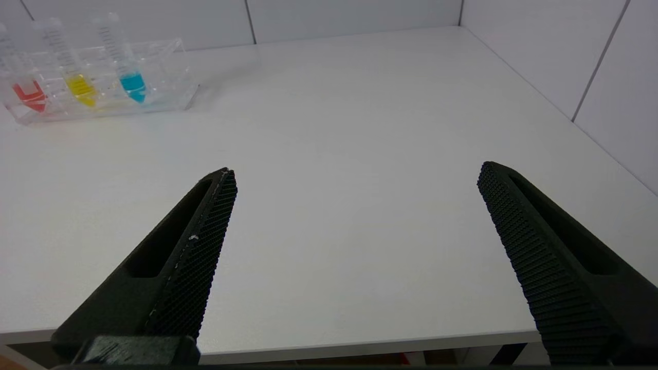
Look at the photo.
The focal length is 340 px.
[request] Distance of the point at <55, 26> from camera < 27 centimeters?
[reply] no
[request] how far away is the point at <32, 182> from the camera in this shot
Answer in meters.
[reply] 0.387
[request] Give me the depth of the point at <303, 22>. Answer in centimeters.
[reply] 66.9
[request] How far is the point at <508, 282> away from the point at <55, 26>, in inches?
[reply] 24.5
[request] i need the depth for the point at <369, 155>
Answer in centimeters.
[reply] 38.5
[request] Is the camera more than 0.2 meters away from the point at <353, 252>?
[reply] yes
